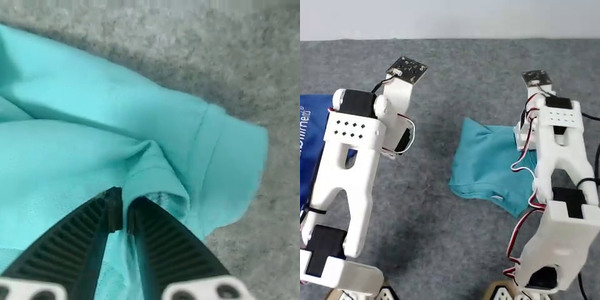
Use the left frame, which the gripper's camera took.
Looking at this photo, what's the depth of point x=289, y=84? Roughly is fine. Roughly 14cm from the viewpoint.
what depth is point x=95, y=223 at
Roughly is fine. It's roughly 11cm from the lens.
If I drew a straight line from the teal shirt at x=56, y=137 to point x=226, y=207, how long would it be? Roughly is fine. They're about 8cm apart.
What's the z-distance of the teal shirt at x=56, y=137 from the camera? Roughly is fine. Its depth is about 13cm.
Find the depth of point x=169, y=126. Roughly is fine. I'd estimate 13cm.
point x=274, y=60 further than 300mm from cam no
